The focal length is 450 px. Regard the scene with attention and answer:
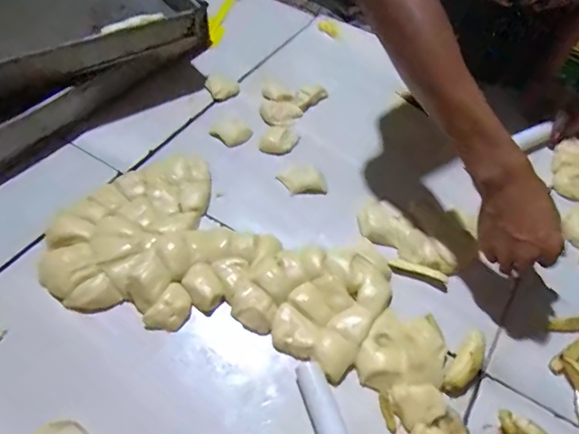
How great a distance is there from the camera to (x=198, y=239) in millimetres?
529

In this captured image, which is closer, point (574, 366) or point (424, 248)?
point (574, 366)

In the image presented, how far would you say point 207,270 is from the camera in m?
0.504

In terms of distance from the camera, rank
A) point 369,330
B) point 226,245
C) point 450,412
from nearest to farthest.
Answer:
1. point 450,412
2. point 369,330
3. point 226,245

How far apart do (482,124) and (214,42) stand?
1.727ft

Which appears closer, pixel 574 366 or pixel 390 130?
pixel 574 366

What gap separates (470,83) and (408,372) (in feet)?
0.980

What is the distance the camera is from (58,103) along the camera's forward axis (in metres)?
0.608

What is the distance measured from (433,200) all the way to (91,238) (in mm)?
419

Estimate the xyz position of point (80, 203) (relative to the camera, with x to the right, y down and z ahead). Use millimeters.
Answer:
(-244, -16, 542)

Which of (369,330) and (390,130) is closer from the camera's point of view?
(369,330)

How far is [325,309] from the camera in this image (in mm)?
480

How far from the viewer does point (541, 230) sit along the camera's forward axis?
1.390 ft

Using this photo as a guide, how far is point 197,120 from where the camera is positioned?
0.673 meters

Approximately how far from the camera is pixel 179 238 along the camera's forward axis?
0.523m

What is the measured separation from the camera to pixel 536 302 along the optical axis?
50.4 centimetres

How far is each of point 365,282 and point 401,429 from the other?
15.5 cm

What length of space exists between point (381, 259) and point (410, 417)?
178 millimetres

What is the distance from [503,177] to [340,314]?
219 mm

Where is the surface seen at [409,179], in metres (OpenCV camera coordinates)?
(0.162, -0.051, 0.593)

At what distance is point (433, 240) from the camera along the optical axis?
54.6 centimetres

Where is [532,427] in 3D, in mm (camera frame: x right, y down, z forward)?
(232, 201, 411)

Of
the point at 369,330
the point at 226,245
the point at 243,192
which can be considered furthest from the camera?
the point at 243,192
